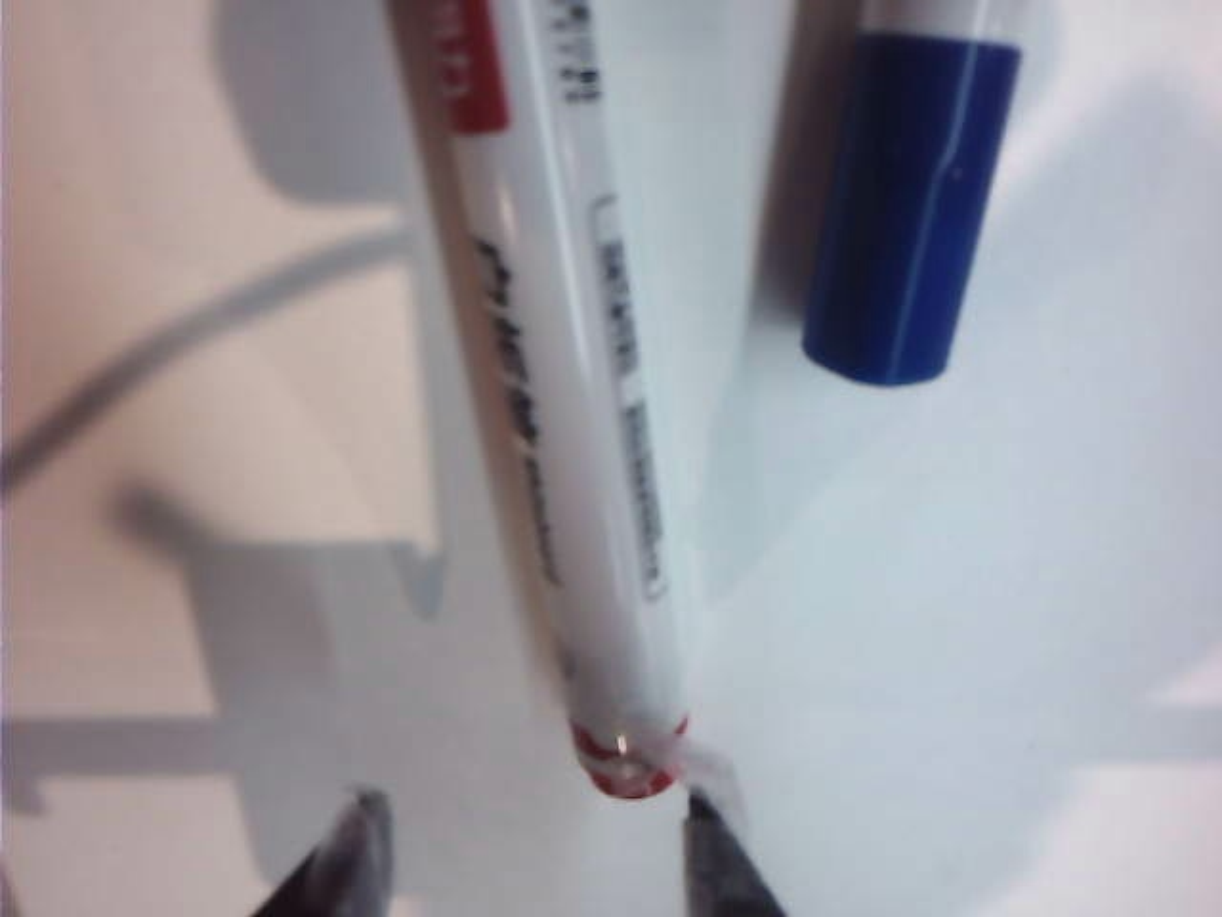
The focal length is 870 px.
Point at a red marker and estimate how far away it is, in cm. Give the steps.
Pixel: (562, 381)
Endpoints: (507, 403), (641, 383)
Span in the image = sqrt((641 - 507)^2 + (403 - 383)^2) = 135 px
Real span ≈ 1.5 cm
Distance = focal length * real span / span in the image = 870 * 1.5 / 135 = 9.7 cm
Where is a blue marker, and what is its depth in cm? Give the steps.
Pixel: (913, 191)
Endpoints: (835, 171), (988, 201)
Span in the image = sqrt((988 - 835)^2 + (201 - 171)^2) = 156 px
Real span ≈ 1.5 cm
Distance = focal length * real span / span in the image = 870 * 1.5 / 156 = 8.4 cm
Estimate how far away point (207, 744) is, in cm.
12.8
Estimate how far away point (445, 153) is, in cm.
9.3
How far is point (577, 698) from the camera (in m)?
0.111
